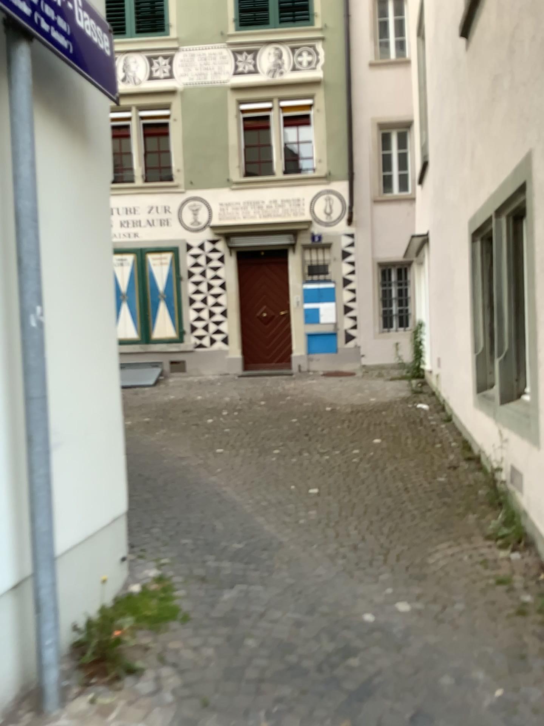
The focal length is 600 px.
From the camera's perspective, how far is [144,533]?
3.84 m

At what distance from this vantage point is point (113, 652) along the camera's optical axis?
2.37m

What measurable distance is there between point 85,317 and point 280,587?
5.61 feet

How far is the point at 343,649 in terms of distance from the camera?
8.40 feet

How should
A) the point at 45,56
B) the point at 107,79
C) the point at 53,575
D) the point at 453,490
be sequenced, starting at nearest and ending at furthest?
the point at 53,575
the point at 45,56
the point at 107,79
the point at 453,490

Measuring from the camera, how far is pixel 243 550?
3641 mm

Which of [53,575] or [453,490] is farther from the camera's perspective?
[453,490]

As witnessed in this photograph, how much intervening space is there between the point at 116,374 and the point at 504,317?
2674mm

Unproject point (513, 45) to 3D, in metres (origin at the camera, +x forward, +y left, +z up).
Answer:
(3.60, -1.44, 1.90)

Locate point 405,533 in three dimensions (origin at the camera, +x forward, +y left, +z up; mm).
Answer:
(3840, -848, -1106)

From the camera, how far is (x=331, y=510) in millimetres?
4305

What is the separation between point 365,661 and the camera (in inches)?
97.6

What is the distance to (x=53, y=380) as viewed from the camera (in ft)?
7.97

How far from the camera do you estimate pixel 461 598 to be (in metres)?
3.01

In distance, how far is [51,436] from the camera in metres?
2.36

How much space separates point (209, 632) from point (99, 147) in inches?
91.7

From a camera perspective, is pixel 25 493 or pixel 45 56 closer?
pixel 25 493

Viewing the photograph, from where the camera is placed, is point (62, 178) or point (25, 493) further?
point (62, 178)

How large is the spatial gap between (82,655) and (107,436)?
96cm

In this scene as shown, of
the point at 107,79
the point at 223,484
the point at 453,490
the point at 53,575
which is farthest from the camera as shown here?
the point at 223,484

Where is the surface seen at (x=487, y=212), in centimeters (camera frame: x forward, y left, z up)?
(436, -156, 108)

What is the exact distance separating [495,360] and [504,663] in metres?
2.38

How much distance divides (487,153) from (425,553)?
9.50 ft
